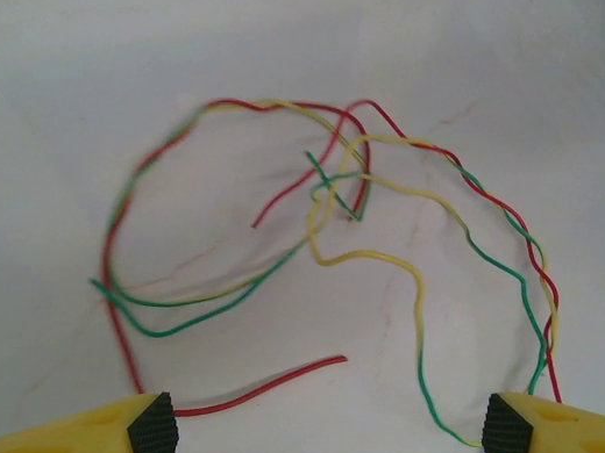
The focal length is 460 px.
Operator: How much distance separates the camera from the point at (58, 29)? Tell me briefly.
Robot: Approximately 0.333 m.
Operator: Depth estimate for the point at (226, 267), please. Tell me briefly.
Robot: 0.261 m or so.
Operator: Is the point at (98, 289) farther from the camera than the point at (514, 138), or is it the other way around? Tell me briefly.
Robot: That's the point at (514, 138).
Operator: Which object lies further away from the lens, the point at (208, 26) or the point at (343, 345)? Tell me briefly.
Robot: It would be the point at (208, 26).
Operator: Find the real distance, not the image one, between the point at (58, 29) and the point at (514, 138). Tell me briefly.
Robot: About 0.337 m, straight-line.
